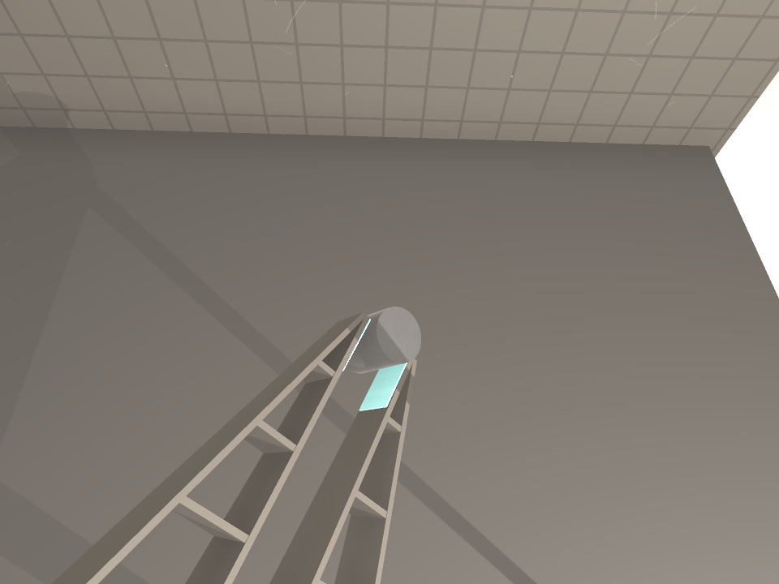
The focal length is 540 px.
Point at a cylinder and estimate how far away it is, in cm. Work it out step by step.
Position in the image: (386, 341)
Endpoints: (374, 313), (387, 367)
Size in the image = √((387 − 374)² + (367 − 313)²) = 56 px
Real size ≈ 2.0 cm
Distance = focal length × real size / size in the image = 540 × 2.0 / 56 = 19.3 cm
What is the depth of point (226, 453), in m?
0.148
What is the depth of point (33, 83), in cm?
38.5
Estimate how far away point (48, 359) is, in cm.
31.6
